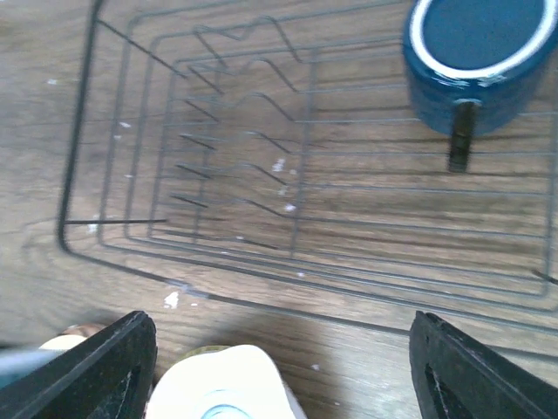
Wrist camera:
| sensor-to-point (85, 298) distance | 44.2 centimetres |
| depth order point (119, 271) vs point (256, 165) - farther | Point (119, 271) |
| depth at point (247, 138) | 36.8 centimetres |
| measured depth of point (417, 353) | 9.0 centimetres |
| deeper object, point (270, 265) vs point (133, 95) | Point (133, 95) |
